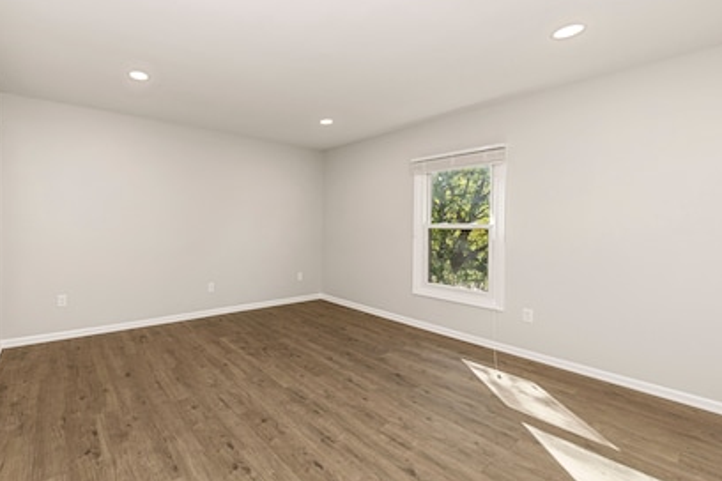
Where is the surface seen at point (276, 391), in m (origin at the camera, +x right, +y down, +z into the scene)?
(-0.63, 1.10, 2.66)

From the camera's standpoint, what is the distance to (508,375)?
3.07 meters

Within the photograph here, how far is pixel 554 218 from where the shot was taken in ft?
10.7

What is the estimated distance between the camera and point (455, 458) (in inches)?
78.1

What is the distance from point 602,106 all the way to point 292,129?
3175mm

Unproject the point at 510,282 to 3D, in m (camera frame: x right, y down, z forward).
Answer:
(1.41, 0.39, 3.56)

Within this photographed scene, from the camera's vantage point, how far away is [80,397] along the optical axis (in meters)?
2.47

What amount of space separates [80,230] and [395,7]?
372cm

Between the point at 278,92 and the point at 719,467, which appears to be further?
the point at 278,92

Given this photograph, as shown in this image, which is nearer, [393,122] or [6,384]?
[6,384]

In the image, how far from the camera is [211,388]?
2671 mm

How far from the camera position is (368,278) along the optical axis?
5.01 m

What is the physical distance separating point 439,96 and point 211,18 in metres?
2.08

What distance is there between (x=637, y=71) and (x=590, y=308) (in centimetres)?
185

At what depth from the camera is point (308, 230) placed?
561 centimetres

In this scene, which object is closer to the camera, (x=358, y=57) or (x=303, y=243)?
(x=358, y=57)

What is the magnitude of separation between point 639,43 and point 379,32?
171cm

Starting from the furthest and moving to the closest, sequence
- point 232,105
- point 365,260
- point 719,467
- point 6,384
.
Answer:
point 365,260 > point 232,105 > point 6,384 > point 719,467

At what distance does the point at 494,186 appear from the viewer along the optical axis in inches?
145

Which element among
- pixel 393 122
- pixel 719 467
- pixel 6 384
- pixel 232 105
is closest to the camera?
pixel 719 467

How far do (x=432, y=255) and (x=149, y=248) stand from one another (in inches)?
130

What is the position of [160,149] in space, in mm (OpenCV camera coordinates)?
(-2349, -1065, 4138)

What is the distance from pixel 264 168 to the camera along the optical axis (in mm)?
5076
